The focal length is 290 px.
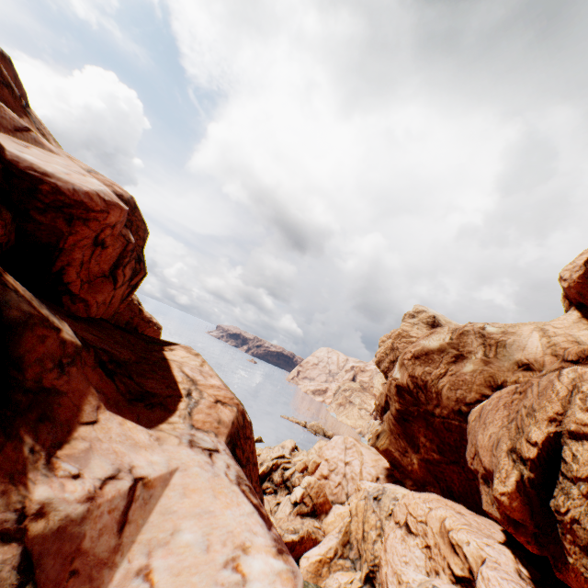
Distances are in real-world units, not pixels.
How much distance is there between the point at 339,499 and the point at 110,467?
3496cm

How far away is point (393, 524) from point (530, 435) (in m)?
17.8

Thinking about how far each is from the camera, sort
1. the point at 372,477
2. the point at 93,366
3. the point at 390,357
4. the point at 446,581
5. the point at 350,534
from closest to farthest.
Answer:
the point at 93,366 < the point at 446,581 < the point at 350,534 < the point at 372,477 < the point at 390,357

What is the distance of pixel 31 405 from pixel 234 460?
21.7 ft

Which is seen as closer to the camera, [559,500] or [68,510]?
[68,510]

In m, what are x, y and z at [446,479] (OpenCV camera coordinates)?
(12.66, 15.32, 24.33)

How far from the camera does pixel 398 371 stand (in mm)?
27297

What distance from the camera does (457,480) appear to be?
2375 centimetres

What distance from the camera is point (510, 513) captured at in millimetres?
12227

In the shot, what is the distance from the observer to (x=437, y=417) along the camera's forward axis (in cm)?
2358

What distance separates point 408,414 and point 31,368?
2664 centimetres

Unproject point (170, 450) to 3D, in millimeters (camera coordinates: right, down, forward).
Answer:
(-3954, 5012, 9406)

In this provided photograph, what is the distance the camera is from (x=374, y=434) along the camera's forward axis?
31703 mm

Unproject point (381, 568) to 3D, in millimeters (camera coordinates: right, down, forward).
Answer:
(6141, 19196, 20578)

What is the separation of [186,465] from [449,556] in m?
18.1

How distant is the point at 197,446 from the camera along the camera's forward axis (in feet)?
34.0

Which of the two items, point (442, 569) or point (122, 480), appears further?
point (442, 569)

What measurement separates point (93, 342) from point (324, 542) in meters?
29.6

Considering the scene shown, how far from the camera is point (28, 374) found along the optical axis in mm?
7355

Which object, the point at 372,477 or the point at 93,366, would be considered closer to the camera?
the point at 93,366

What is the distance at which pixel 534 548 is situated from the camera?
1305 centimetres

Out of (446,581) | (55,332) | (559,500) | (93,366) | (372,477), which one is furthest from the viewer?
(372,477)

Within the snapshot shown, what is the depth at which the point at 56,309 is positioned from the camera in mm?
11805
